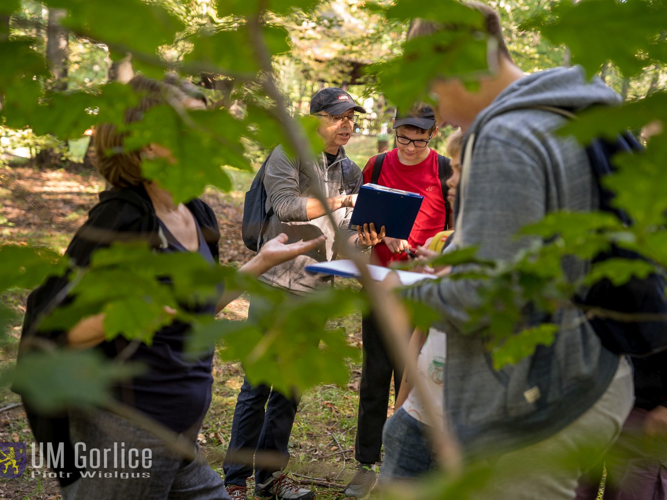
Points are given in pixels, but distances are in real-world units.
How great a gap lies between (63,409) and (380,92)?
1380 mm

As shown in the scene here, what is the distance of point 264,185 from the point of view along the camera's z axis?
133 inches

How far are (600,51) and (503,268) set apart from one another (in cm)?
37

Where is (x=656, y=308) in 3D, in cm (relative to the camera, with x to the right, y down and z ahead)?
(76, 14, 133)

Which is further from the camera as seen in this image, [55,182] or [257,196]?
[55,182]

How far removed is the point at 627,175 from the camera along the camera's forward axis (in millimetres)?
704

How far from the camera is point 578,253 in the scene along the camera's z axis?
0.88 metres

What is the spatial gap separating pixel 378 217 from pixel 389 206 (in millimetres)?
96

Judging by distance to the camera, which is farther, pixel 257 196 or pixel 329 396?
pixel 329 396

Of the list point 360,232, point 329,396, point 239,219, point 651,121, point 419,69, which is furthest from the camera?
point 239,219

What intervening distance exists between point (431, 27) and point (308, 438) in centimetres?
347

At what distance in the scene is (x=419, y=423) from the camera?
1811mm

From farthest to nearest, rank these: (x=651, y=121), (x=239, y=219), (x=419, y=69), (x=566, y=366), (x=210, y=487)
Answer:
(x=239, y=219) → (x=210, y=487) → (x=566, y=366) → (x=419, y=69) → (x=651, y=121)

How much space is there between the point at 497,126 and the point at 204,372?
1.29 meters

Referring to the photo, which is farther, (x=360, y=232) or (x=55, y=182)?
(x=55, y=182)

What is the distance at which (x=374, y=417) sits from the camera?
3473 millimetres

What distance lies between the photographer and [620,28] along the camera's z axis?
81cm

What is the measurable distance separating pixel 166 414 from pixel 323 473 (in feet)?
6.90

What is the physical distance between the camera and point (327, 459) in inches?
154

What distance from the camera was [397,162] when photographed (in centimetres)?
355

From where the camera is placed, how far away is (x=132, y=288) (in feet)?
2.99

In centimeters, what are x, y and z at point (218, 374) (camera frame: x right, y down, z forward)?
(-105, 114, 530)

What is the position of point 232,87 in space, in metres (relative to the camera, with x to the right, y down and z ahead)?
(-0.20, -0.33, 1.17)
